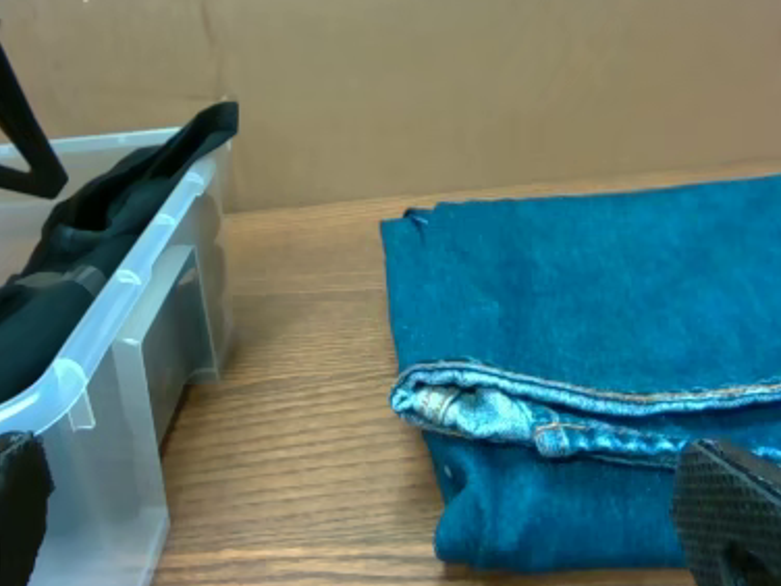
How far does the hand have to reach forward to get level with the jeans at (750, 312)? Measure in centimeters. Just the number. 21.5
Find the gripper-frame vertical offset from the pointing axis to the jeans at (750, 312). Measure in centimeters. down 10.8
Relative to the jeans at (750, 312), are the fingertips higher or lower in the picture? lower
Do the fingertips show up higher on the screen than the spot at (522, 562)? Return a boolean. true
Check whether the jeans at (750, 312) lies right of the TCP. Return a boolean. true
